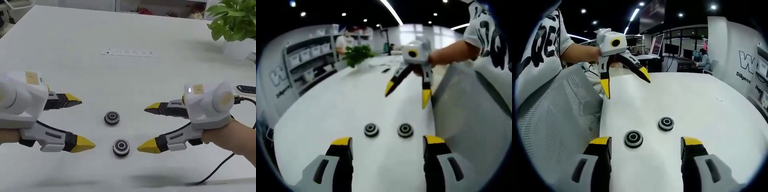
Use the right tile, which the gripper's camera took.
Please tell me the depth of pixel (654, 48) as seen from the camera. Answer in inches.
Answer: About 30.4 inches
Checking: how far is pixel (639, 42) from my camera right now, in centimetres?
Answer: About 336.5 centimetres
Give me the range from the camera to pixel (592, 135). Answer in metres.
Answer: About 0.195 metres
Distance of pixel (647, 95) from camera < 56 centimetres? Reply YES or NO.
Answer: YES
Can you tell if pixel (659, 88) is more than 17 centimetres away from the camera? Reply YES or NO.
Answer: YES
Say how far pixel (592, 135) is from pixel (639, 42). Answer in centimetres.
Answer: About 416.3 centimetres
